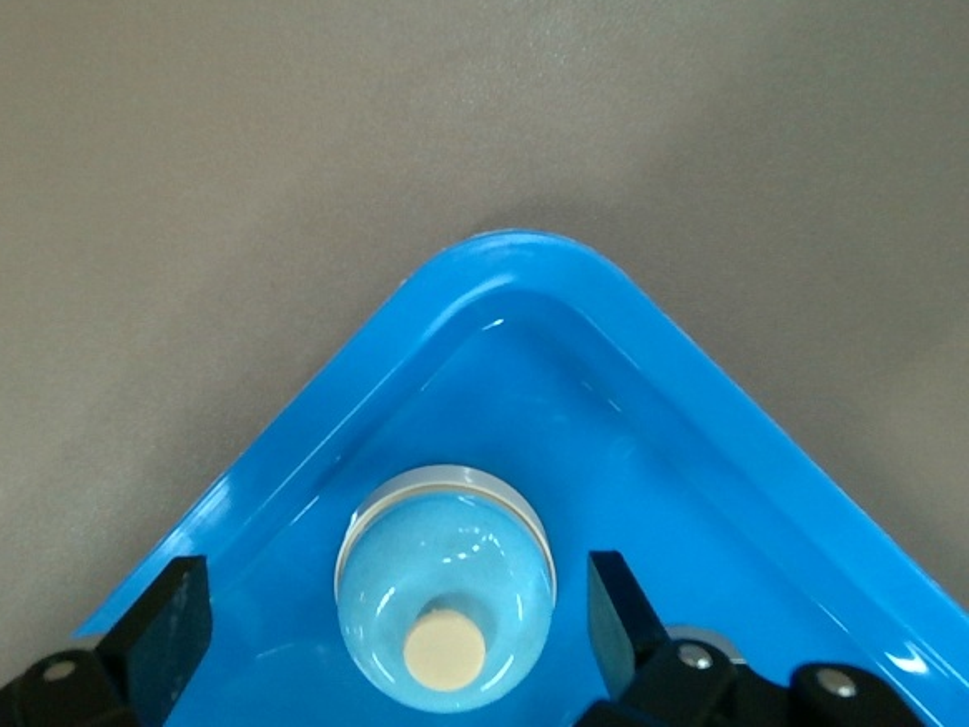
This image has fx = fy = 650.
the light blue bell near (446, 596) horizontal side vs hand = right
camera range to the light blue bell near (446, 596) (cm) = 16
